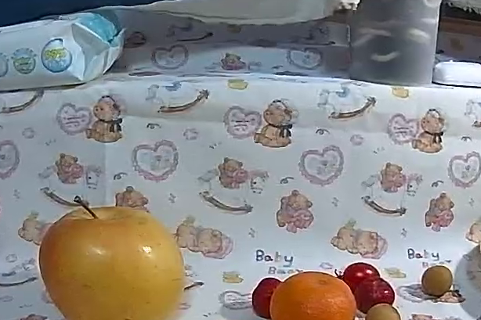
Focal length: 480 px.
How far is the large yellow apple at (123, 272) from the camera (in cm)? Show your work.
Real size ~ 8.6 cm
Opposite edges: (40, 275), (183, 270)
Size in the image = sqrt((183 - 40)**2 + (275 - 270)**2) = 143 px
Depth = focal length * real size / size in the image = 480 * 8.6 / 143 = 28.9 cm
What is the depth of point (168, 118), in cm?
37.0
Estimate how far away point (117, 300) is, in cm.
26.6
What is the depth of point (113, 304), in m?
0.27
